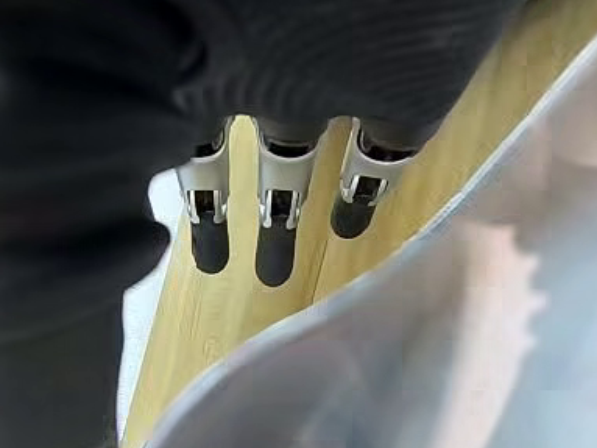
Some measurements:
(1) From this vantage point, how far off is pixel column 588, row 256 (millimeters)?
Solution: 142
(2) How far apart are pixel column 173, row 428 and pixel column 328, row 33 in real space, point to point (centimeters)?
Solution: 9.7
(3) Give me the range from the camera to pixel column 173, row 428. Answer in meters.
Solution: 0.112
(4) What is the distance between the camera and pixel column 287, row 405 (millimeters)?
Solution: 140
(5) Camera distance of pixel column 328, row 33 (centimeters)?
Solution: 6.3
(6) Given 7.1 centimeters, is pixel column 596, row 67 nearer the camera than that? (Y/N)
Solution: N.
